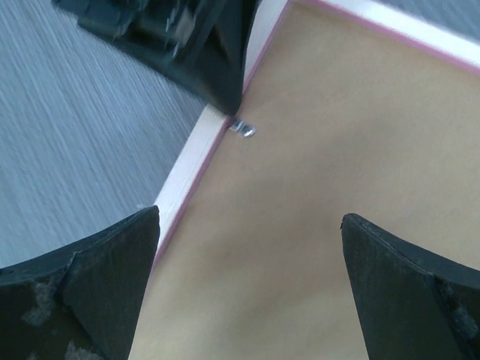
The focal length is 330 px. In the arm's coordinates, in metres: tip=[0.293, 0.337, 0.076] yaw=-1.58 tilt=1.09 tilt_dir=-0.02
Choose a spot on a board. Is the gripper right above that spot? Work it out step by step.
Board: pixel (385, 150)
Going straight down, the gripper lands at: (248, 226)
Offset right in the picture ≈ 0.089 m
Offset up in the picture ≈ 0.050 m
Picture right, in the arm's axes = (cos(yaw), sin(yaw)) = (cos(-1.58), sin(-1.58)) = (-0.009, -1.000)
Picture up, in the arm's axes = (-sin(yaw), cos(yaw)) = (1.000, -0.009)
Move = offset right · picture right + offset up · picture up = 0.089 · (-0.009, -1.000) + 0.050 · (1.000, -0.009) = (0.049, -0.089) m
Goal = tip + move = (0.293, 0.337) + (0.049, -0.089) = (0.342, 0.248) m
Distance to move = √(0.049² + (-0.089)²) = 0.102 m
Lined up (within 0.02 m)? 0.102 ≥ 0.02, so no
